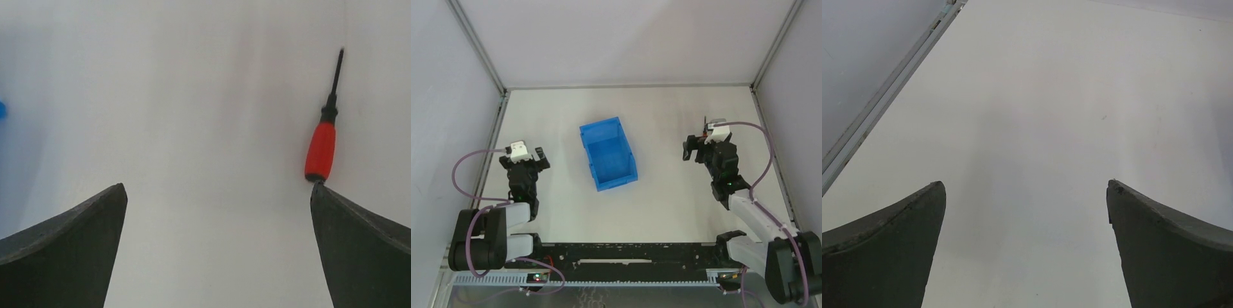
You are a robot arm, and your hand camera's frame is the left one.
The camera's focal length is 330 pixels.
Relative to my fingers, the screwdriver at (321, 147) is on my right.
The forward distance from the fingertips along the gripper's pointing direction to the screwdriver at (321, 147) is 4 inches.
